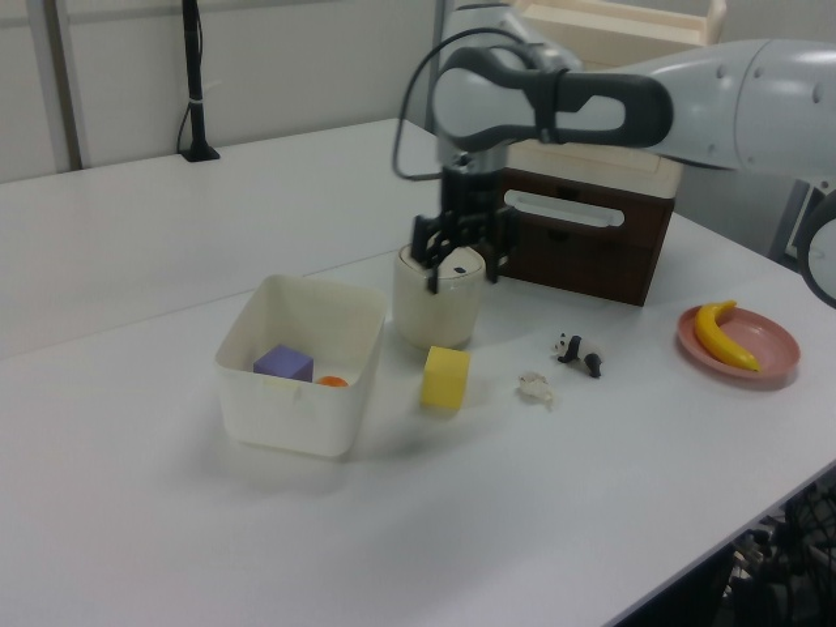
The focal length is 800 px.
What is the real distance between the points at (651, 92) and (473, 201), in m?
0.319
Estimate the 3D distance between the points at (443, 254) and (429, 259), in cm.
1.9
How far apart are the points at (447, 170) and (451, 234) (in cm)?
7.9
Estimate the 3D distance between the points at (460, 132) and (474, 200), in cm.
16.9
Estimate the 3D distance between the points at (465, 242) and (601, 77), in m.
0.344
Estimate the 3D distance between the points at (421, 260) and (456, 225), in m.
0.062
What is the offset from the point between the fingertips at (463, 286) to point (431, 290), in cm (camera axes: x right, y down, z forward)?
-4.2, 0.6, -3.0
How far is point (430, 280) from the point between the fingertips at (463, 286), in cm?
5.8
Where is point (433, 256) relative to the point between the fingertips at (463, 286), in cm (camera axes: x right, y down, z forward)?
-4.0, -3.7, -3.4
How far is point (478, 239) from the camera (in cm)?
101.3
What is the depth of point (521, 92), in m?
0.738
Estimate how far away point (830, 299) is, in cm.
59.2
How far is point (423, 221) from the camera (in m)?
0.971
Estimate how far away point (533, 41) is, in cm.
84.2
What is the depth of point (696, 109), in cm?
66.4
